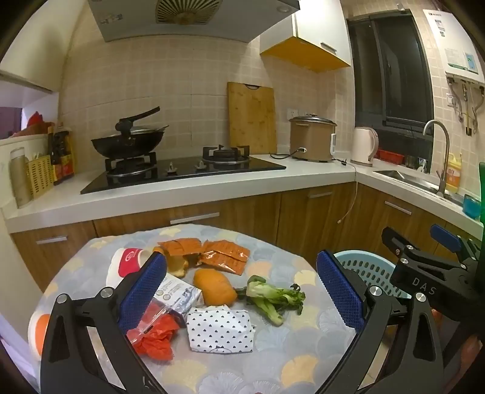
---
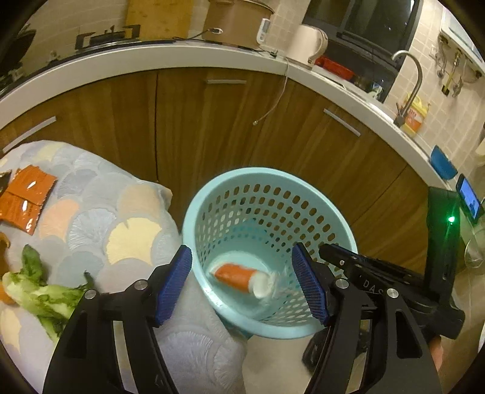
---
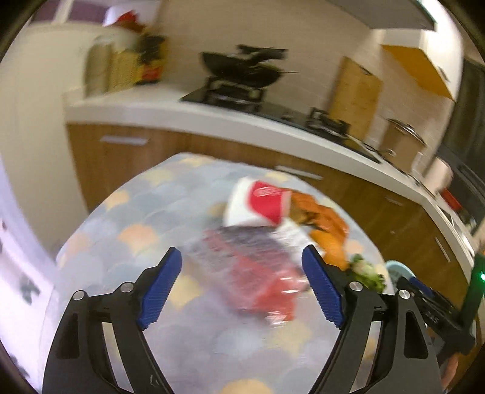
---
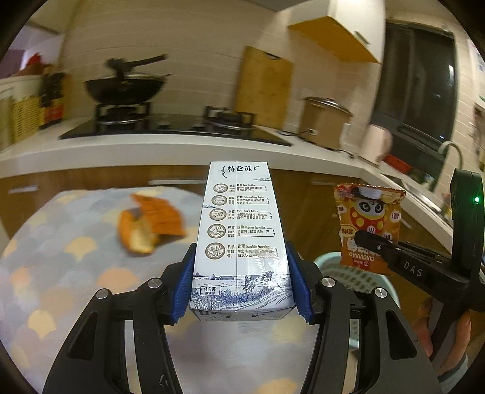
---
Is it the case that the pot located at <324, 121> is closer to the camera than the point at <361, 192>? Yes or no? No.
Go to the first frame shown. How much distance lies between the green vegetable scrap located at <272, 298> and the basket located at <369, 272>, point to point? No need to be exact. 40 centimeters.
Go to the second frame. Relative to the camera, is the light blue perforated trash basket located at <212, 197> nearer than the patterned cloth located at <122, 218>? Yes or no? No.
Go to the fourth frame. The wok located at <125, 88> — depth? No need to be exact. 38 centimeters.
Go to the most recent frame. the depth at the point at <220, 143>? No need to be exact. 44 centimeters.
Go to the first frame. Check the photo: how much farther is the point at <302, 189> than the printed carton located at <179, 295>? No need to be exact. 43 centimeters.
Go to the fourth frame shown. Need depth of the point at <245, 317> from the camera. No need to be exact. 9 centimeters.
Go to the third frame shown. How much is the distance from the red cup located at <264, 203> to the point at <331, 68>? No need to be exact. 100 centimeters.
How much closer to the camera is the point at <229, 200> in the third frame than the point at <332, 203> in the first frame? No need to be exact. 45 centimeters.
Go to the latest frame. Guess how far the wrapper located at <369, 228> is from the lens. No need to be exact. 18 centimeters.
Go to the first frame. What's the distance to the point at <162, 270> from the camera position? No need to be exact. 10 centimeters.
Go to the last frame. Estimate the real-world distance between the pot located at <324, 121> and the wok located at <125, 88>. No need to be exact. 83 centimeters.
